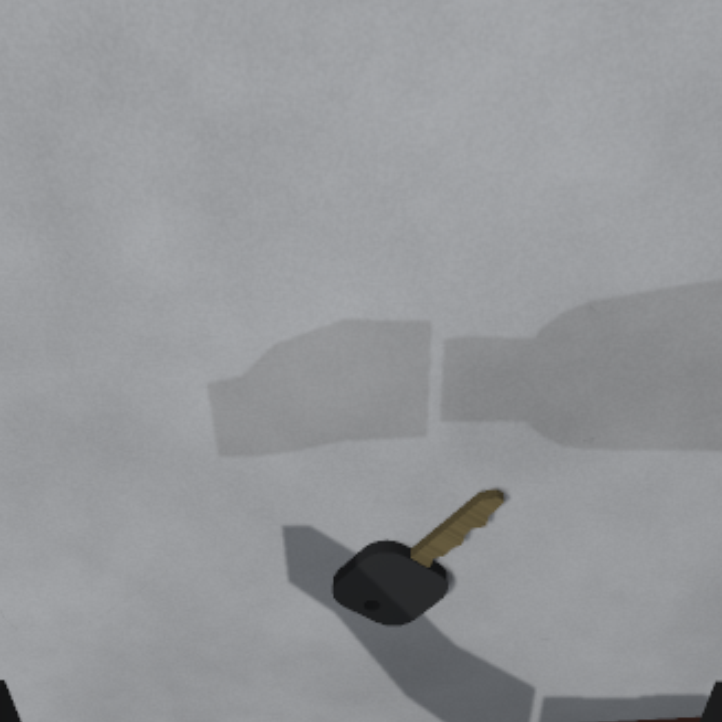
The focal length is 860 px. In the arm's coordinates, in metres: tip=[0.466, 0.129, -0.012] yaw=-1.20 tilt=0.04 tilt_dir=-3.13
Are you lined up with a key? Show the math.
Key: pixel (405, 570)
Where the gripper would land: (364, 433)
Error right in the picture ≈ 0.010 m
Error up in the picture ≈ -0.038 m
Picture right, in the arm's axes = (cos(yaw), sin(yaw)) = (cos(-1.20), sin(-1.20)) = (0.362, -0.932)
Picture up, in the arm's axes = (-sin(yaw), cos(yaw)) = (0.932, 0.362)
Move = error right × picture right + error up × picture up = 0.010 × (0.362, -0.932) + (-0.038) × (0.932, 0.362) = (-0.032, -0.023) m
Target = tip + move = (0.466, 0.129) + (-0.032, -0.023) = (0.434, 0.106) m
Distance to move = √((-0.032)² + (-0.023)²) = 0.039 m
Lined up (within 0.02 m)? 0.039 ≥ 0.02, so no
